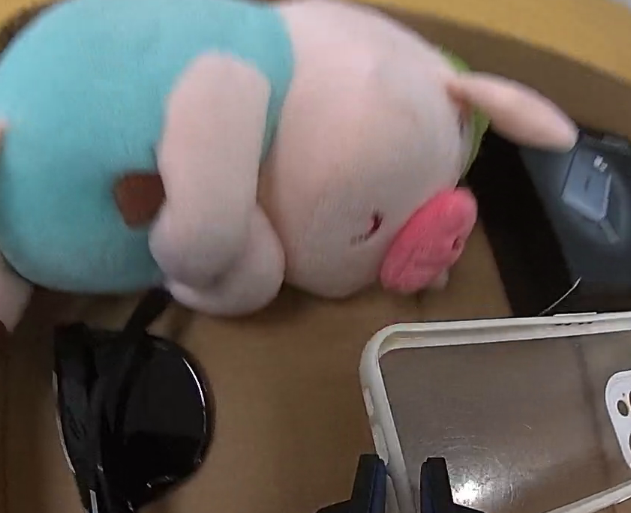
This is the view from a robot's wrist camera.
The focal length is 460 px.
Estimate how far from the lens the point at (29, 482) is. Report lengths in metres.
About 0.121 m.
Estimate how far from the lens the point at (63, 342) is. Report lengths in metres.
About 0.133 m.
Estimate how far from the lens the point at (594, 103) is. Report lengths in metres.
About 0.204 m.
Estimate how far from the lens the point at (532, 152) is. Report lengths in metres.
About 0.178 m.
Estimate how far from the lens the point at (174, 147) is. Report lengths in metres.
About 0.097 m.
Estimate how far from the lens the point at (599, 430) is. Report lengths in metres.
About 0.131 m.
